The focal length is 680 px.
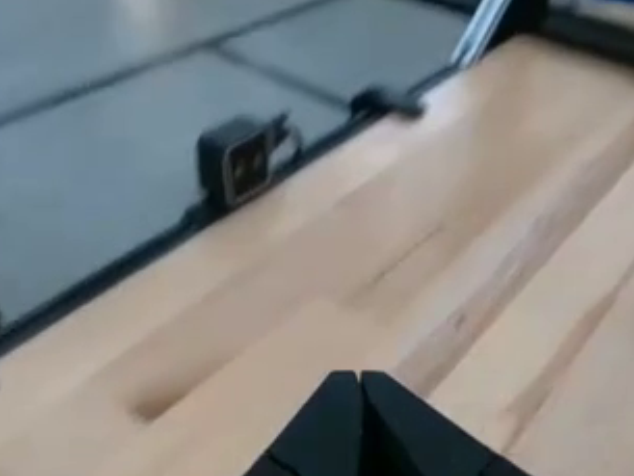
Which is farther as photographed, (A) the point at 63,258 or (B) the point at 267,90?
(B) the point at 267,90

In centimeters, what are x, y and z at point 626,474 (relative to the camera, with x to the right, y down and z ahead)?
(14.9, 11.4, 32.1)

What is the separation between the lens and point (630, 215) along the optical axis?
0.493 meters

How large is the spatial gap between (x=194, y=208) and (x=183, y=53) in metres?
2.335

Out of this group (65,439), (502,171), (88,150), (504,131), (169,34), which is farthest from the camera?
(169,34)

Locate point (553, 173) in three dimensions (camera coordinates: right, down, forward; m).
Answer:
(0.181, -0.049, 0.529)

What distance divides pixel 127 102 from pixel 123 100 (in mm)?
16

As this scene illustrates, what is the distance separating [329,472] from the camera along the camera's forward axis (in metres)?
0.069

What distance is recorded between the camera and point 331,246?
44.2 centimetres

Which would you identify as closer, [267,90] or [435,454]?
[435,454]

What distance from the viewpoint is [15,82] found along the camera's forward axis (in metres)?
2.365

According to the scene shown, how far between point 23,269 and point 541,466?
1536mm

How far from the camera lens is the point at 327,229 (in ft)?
1.494

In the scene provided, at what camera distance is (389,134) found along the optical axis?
56.0 centimetres

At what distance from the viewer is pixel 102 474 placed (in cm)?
30.0

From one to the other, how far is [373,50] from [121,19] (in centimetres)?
106.4

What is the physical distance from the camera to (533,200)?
1.638 ft

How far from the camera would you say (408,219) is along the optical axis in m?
0.472

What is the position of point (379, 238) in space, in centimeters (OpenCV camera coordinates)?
(4.1, 0.1, 45.3)

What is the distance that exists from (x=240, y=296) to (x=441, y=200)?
0.175m

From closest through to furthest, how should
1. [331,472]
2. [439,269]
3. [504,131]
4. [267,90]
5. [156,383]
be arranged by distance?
[331,472] → [156,383] → [439,269] → [504,131] → [267,90]

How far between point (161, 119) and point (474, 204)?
1.892 metres

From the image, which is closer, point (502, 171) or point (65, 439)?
point (65, 439)
